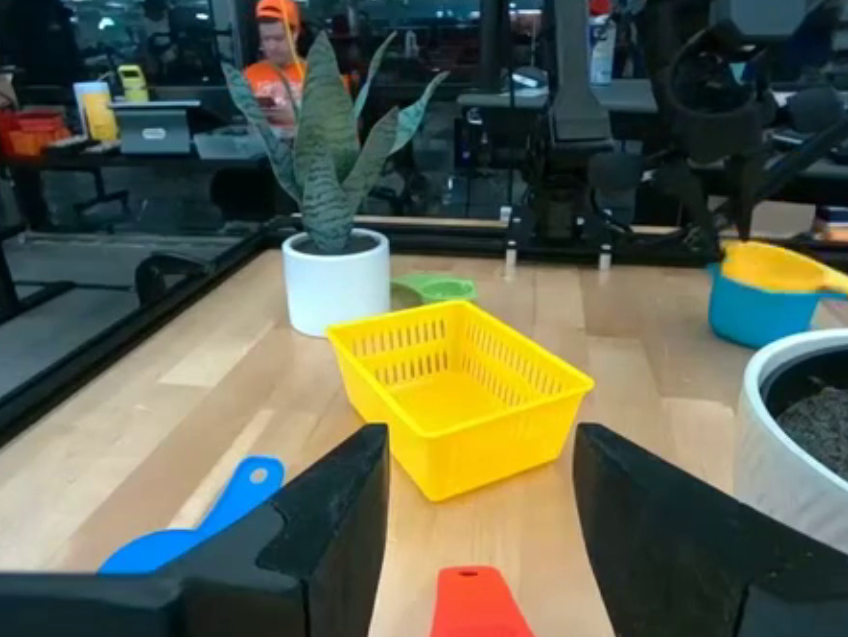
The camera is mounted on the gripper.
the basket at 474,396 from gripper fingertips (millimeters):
342
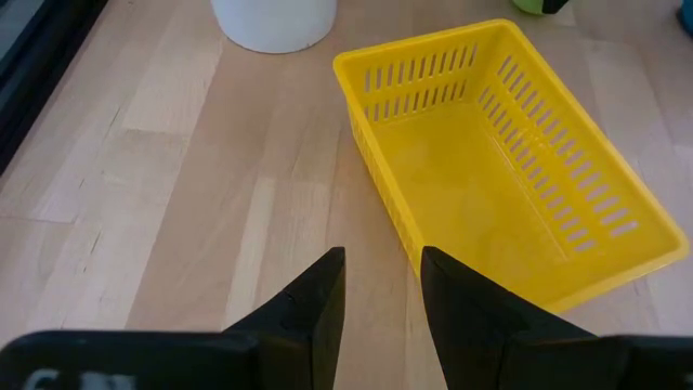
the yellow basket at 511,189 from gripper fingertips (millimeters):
146
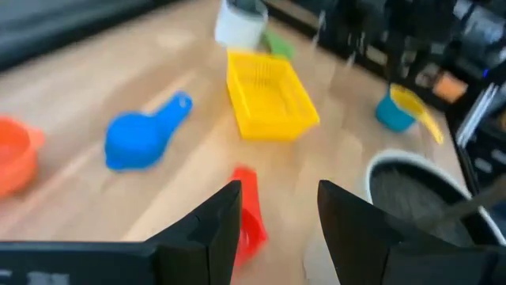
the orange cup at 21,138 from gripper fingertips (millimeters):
251
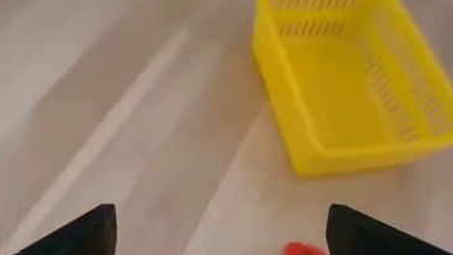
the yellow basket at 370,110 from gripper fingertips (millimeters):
254
